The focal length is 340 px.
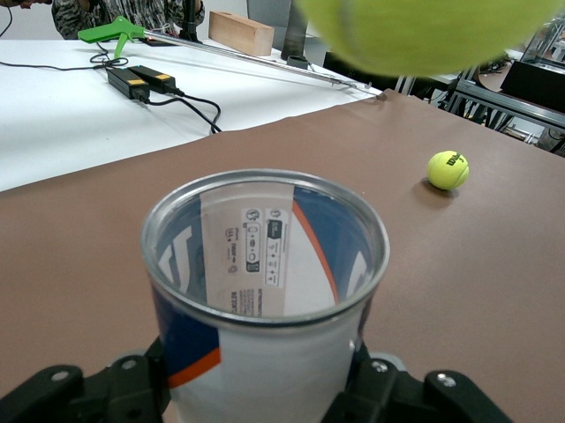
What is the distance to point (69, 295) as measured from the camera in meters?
0.308

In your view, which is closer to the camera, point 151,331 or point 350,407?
point 350,407

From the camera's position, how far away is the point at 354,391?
0.097 metres

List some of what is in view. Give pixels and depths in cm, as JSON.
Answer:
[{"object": "small ball", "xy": [448, 169], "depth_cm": 58.4}, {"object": "can", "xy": [265, 291], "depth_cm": 18.2}, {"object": "held ball", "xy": [424, 35], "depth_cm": 16.6}]

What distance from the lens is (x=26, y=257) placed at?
1.093 feet

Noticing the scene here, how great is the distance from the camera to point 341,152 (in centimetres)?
66.2

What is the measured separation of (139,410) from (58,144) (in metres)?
0.560

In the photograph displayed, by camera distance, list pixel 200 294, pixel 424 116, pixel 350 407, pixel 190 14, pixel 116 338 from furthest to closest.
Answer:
pixel 190 14
pixel 424 116
pixel 116 338
pixel 200 294
pixel 350 407

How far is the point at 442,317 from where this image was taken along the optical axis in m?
0.370

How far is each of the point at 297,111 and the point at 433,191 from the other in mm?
375

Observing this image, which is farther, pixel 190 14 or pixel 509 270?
pixel 190 14

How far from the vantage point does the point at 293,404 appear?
0.111 metres

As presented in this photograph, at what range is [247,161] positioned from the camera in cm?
56.8

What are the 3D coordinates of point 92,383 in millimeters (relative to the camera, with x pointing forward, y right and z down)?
(109, -62, 54)

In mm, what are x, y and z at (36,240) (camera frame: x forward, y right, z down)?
(353, -259, 26)

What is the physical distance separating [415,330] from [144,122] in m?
0.566

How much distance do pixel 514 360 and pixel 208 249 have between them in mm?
346

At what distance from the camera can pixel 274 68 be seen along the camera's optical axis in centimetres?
108.1
